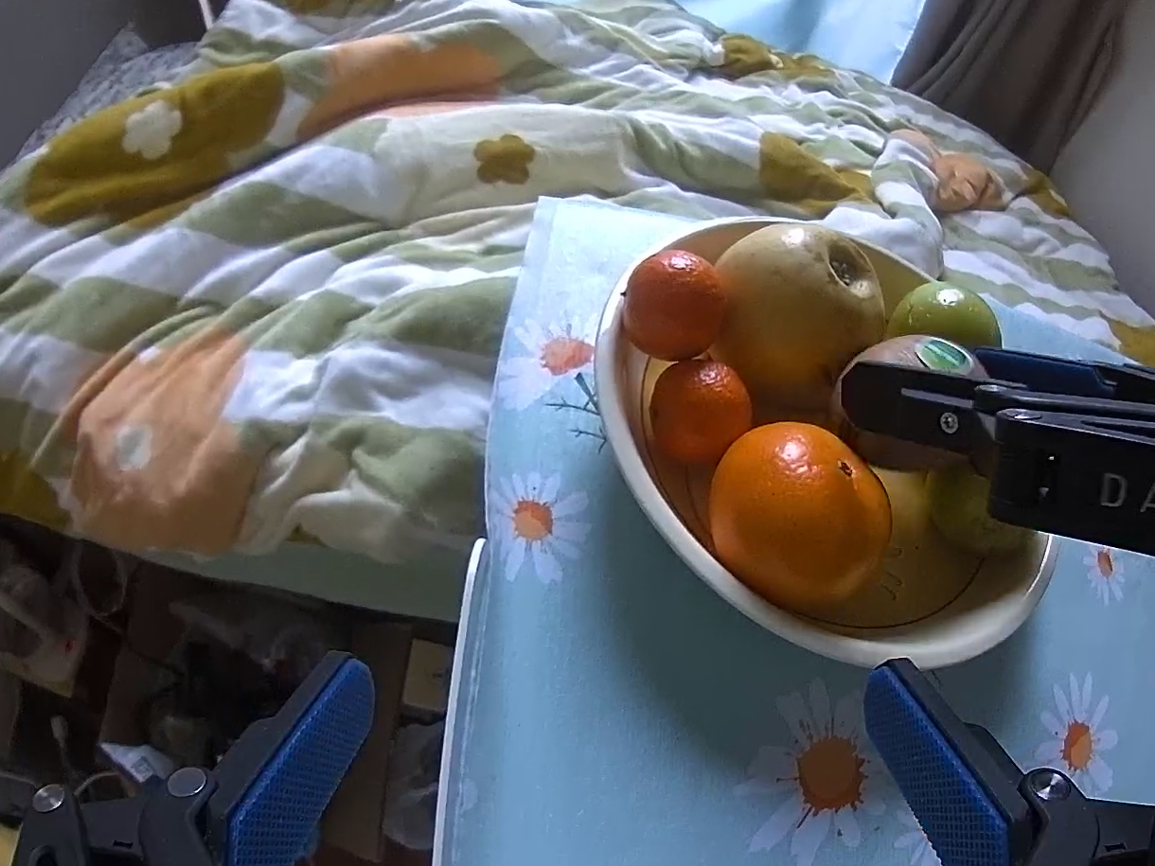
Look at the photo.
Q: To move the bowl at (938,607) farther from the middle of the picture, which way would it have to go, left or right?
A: Right.
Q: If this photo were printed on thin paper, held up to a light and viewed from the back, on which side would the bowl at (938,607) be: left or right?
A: Left.
